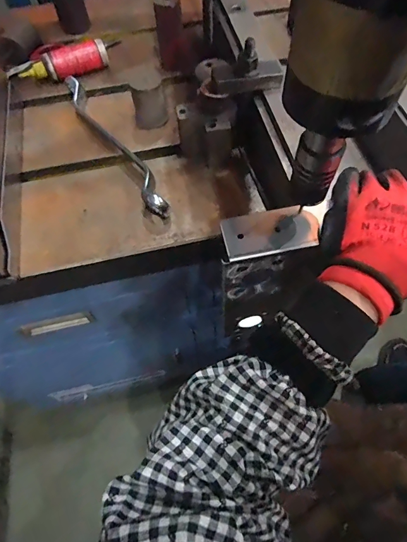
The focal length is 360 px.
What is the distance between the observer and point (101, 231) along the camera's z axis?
1.413ft

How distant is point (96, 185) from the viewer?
464 mm

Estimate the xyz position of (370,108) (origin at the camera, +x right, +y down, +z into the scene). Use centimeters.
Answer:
(9.3, -9.0, 19.0)

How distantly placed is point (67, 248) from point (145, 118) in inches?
8.26

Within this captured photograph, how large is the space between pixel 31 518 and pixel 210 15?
1.166 metres

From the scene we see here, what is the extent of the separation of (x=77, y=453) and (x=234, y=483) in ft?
3.147

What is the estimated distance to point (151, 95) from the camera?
0.454 metres

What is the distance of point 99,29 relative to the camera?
62.7 cm

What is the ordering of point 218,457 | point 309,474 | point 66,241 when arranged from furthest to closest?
1. point 66,241
2. point 309,474
3. point 218,457

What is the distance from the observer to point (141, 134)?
497 millimetres

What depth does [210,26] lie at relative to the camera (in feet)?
1.609

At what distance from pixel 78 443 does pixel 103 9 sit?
106.1cm

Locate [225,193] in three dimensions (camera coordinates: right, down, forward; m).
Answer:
(0.028, -0.099, 0.444)

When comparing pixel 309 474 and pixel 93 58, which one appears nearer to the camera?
pixel 309 474

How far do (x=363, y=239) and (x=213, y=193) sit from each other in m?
0.212

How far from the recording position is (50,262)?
16.17 inches

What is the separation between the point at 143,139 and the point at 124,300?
0.758 ft

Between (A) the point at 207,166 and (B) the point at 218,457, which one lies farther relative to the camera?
(A) the point at 207,166

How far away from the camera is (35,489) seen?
96.6 cm

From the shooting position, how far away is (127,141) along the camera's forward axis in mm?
490

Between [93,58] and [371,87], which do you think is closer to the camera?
[371,87]

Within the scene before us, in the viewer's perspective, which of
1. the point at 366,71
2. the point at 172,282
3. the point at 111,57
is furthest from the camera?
the point at 111,57

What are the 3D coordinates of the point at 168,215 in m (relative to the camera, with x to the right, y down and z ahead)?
(-0.042, -0.068, 0.428)
